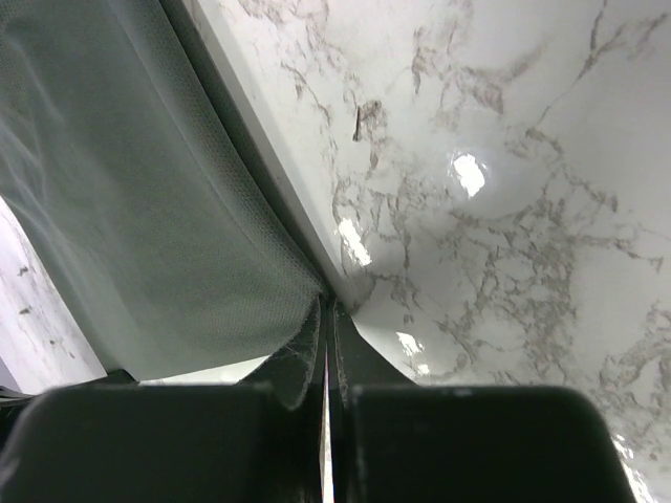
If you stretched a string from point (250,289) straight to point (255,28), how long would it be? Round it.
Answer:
0.10m
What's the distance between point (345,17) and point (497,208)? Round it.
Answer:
0.07m
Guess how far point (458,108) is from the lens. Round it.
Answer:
0.10m
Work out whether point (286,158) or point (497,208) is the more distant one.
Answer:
point (286,158)
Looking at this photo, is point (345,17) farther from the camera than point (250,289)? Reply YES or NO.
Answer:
NO
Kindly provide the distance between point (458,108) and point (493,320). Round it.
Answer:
0.06m
